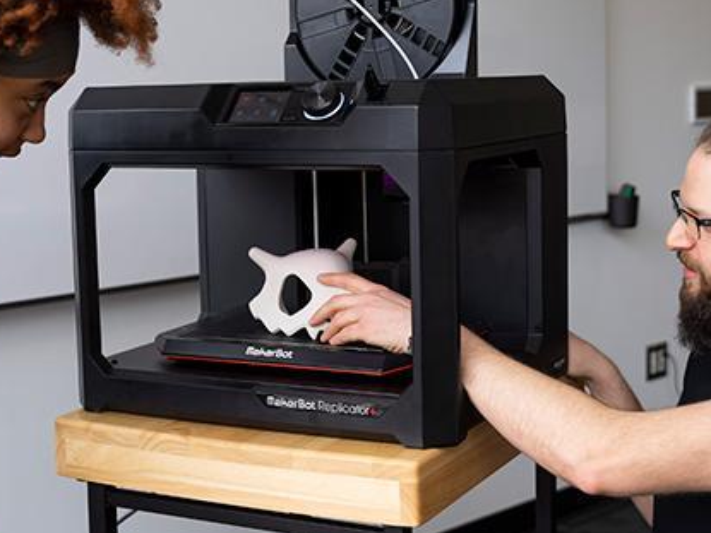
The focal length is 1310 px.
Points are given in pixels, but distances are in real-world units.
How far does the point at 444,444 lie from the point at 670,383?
9.72 feet

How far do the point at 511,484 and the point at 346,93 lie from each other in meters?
2.50

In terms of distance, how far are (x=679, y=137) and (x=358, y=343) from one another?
2.88 m

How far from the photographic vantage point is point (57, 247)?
8.11ft

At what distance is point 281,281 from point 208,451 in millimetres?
219

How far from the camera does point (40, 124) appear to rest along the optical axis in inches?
50.4

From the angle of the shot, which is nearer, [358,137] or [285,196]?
[358,137]

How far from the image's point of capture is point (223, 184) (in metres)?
1.54

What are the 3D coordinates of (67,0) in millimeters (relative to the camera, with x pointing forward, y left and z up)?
(1193, 265, 244)

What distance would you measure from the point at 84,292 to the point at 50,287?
3.68ft

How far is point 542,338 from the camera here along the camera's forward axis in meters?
1.44

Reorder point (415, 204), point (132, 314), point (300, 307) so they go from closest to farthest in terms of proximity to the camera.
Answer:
point (415, 204) < point (300, 307) < point (132, 314)

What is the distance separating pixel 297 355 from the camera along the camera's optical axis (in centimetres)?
130

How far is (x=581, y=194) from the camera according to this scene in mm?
3615

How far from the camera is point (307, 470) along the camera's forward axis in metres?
1.22

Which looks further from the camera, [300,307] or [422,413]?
[300,307]

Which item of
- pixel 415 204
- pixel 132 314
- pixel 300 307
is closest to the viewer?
pixel 415 204

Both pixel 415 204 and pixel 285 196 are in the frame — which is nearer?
pixel 415 204

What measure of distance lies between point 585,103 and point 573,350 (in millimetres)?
2011

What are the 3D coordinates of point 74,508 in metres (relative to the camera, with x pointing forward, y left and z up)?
(2.60, 0.56, -0.48)

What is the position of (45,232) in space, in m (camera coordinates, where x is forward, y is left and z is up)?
(2.45, 0.58, 0.06)

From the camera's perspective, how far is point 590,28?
140 inches

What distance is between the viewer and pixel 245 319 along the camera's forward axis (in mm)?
1451
